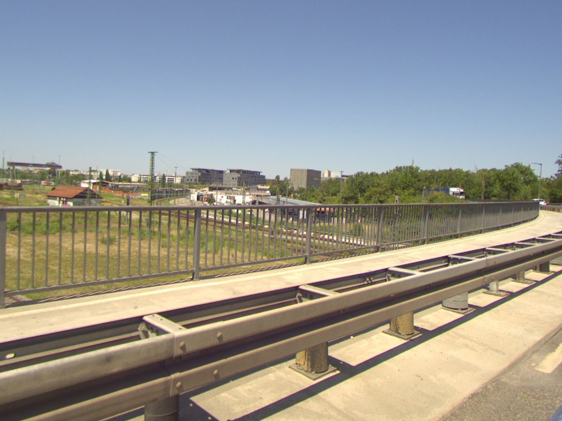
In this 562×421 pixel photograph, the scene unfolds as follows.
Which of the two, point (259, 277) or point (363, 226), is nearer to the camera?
point (363, 226)

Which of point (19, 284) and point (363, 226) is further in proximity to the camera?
point (19, 284)

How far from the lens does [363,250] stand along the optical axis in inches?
351

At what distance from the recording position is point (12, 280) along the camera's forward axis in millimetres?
36242

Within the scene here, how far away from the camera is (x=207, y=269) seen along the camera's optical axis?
45.9 meters

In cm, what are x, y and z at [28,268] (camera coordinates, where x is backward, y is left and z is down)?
(-4078, 2582, 573)

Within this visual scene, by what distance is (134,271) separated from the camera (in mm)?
42898

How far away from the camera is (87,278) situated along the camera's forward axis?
38035mm

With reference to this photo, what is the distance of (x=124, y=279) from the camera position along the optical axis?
129 feet

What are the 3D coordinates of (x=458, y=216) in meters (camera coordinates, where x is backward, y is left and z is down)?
(-12.32, -4.95, 0.16)

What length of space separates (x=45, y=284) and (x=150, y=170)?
3533 cm

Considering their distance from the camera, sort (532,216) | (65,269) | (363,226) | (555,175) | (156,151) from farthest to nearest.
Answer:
(555,175) → (156,151) → (65,269) → (532,216) → (363,226)

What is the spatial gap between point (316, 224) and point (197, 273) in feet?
124

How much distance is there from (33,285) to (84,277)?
4.46 m

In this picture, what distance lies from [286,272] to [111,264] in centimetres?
1973

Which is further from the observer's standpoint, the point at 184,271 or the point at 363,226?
the point at 184,271

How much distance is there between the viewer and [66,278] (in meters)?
38.0

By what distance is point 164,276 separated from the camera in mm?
41101

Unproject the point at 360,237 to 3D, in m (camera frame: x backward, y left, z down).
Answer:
(-8.59, -1.56, 0.51)

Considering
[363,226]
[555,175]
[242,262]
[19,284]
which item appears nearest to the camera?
[363,226]

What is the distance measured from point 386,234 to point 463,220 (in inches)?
179

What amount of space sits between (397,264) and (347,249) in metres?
0.93

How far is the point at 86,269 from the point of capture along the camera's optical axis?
4268cm
